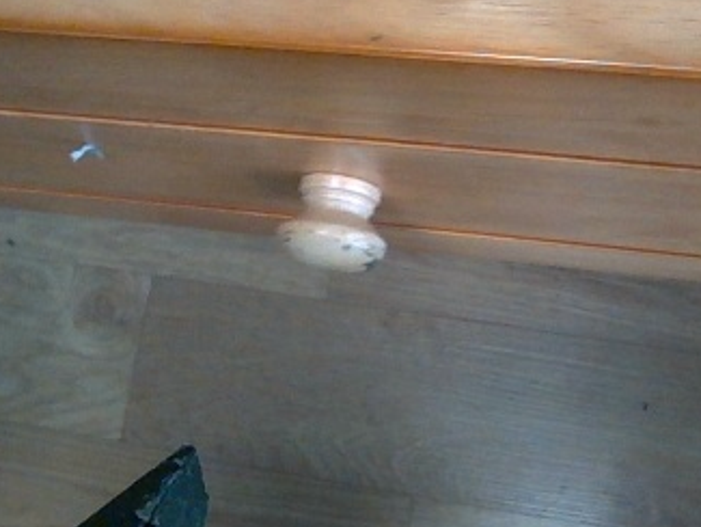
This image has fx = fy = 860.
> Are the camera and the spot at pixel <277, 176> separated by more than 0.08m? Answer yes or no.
yes
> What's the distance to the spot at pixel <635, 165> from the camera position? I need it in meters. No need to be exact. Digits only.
0.15
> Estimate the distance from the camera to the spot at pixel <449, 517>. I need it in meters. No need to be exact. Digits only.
0.49
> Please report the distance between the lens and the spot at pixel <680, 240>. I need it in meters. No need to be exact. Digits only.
0.20
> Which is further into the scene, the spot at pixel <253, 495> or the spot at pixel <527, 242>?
spot at pixel <253, 495>
